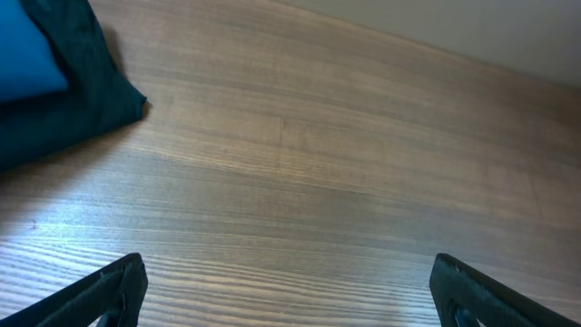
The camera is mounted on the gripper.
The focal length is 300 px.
### Tell me how to nudge the arm so it's aiming right at the shirt at (26,45).
left by 24.9 cm / up by 5.1 cm

### Camera view: the black cloth at (100,95) left or right of the gripper?
left

### Is the black cloth at (100,95) still farther away than 60 cm along the line the tool tip is pointing?
no

